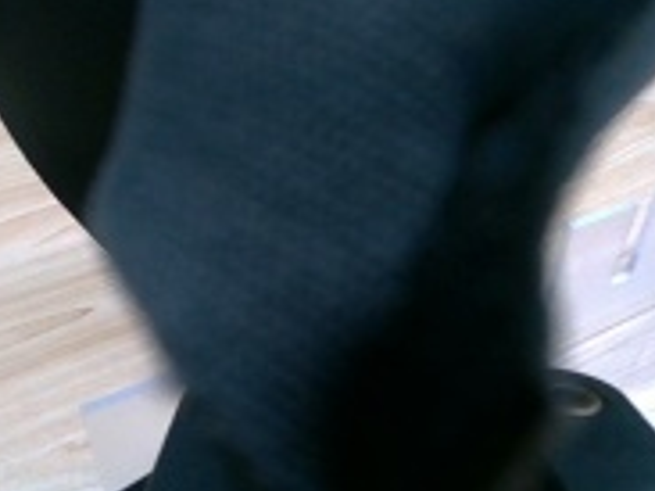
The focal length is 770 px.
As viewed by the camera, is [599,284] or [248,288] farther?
[599,284]

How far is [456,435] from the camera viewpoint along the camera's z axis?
74mm

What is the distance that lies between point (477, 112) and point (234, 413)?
1.37 inches

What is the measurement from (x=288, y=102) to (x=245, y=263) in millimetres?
15

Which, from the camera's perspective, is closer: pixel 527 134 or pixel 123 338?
pixel 527 134

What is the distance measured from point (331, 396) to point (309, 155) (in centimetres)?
2.2

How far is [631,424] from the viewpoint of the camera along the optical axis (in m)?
0.076

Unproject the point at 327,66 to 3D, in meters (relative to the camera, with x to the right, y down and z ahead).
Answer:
(0.000, -0.015, 0.063)

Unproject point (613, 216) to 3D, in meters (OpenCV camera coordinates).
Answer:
(0.092, -0.009, 0.254)

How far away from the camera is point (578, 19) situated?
71 millimetres

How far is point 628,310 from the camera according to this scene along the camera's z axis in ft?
0.987

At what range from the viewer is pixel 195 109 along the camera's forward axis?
0.069 m

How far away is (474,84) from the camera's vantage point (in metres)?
0.067

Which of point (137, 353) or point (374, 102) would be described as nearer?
point (374, 102)

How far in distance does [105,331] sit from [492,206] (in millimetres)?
240

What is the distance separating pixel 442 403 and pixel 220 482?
0.072 feet

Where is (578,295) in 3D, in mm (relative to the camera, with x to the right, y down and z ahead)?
(87, 18, 276)

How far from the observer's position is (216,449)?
7.1cm

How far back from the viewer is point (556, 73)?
0.072 m

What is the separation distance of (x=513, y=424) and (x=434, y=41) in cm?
3.7

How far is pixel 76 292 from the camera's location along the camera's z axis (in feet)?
0.988
